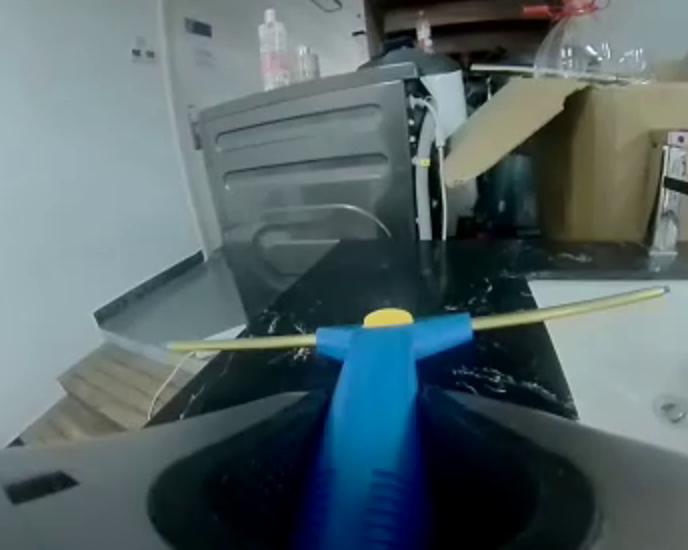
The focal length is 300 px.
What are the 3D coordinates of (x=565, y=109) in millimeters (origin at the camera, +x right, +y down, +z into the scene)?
(347, -257, 358)

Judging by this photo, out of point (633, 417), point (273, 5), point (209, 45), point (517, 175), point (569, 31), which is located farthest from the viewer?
point (273, 5)

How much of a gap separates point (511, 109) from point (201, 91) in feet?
7.920

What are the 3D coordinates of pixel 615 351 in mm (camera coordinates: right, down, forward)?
(226, 71, 197)

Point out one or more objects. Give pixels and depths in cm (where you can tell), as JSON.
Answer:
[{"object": "grey washing machine", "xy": [313, 183], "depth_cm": 62.2}, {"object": "tap", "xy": [673, 189]}, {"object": "black counter", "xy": [373, 273], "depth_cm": 38.8}, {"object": "squeegee", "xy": [369, 473]}]

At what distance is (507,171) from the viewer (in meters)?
1.220

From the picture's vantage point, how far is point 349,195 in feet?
1.987

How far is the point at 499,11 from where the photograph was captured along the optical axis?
54.29 inches

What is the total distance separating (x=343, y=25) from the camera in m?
3.462

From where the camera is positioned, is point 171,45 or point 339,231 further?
point 171,45

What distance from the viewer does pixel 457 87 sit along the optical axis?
1.093m

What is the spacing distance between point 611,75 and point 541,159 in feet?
0.784

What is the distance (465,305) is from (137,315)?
1.827 meters

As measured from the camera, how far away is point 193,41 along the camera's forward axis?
6.015 feet

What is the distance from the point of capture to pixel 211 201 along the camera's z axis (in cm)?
227.3

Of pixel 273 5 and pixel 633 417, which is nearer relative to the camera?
pixel 633 417

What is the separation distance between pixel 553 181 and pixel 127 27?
7.907ft

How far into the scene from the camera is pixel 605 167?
1.064 ft
